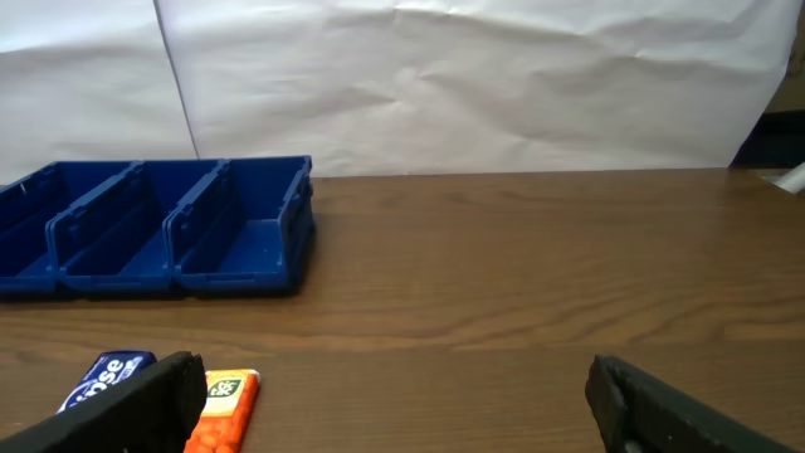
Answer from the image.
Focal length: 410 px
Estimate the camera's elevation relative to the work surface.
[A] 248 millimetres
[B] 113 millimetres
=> [A]
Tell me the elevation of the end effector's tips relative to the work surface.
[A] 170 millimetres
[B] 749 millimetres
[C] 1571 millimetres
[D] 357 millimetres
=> [A]
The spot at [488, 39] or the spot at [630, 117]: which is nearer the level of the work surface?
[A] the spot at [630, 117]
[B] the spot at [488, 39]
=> [A]
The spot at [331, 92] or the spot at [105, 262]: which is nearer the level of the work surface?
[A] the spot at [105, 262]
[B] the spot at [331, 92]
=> [A]
